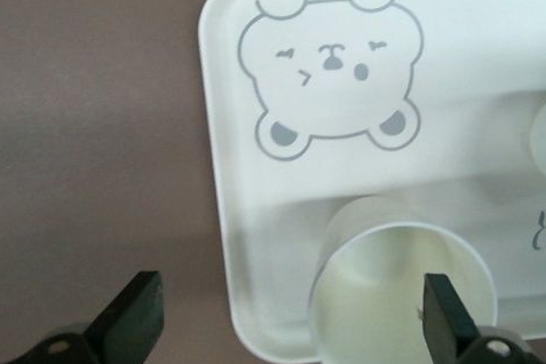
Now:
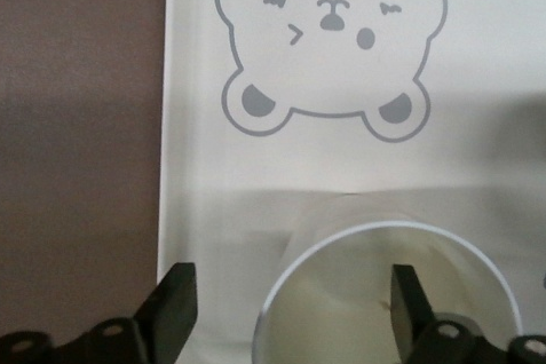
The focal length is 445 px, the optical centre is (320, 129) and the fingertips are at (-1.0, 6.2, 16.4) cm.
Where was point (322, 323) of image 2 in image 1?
[357, 299]
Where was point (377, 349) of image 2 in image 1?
[404, 319]
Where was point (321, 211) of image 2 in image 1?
[344, 214]
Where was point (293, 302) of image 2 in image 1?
[333, 286]
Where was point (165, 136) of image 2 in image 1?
[217, 170]
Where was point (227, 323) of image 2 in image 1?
[284, 307]
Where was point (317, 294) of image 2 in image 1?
[351, 279]
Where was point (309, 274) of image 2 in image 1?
[342, 265]
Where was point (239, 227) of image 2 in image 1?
[283, 232]
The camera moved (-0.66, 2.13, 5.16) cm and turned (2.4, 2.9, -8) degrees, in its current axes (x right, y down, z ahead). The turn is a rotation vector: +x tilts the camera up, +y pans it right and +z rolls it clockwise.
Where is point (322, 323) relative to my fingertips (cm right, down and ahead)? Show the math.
In image 1: (357, 299)
Lens distortion: small
Corrected for the turn = (357, 299) rotated by (-2.4, -2.9, 8) degrees = (309, 322)
Parallax in x = 309 - 322 = -13 px
Pixels from centre = 309 - 320 = -11 px
Depth = (focal length * move right - pixels from centre * move ahead) / parallax = (445 * (-0.66) - (-11) * 5.16) / (-13) = (-293.7 - (-56.76)) / (-13) = -236.94 / (-13) = 18.2 cm
Right of the camera = (x - centre x) * depth / focal length = (322 - 320) * 18.2 / 445 = 0.1 cm
Down from the camera = (y - centre y) * depth / focal length = (323 - 129) * 18.2 / 445 = 7.9 cm
From the fingertips = (right, down, depth) - fingertips = (0.1, 7.9, 18.2) - (-1.0, 6.2, 16.4) = (1.1, 1.7, 1.8) cm
If I closed now, would that point be between the fingertips? no
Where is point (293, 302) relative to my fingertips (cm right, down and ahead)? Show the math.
In image 1: (333, 286)
Lens distortion: small
Corrected for the turn = (333, 286) rotated by (-2.4, -2.9, 8) degrees = (287, 306)
Parallax in x = 287 - 293 = -6 px, too small to triangulate
Depth by eye ≈ 17.4 cm
Right of the camera = (x - centre x) * depth / focal length = (293 - 320) * 17.4 / 445 = -1.1 cm
Down from the camera = (y - centre y) * depth / focal length = (302 - 129) * 17.4 / 445 = 6.8 cm
From the fingertips = (right, down, depth) - fingertips = (-1.1, 6.8, 17.4) - (-1.0, 6.2, 16.4) = (-0.1, 0.6, 1.0) cm
If I closed now, would that point be between the fingertips? maybe
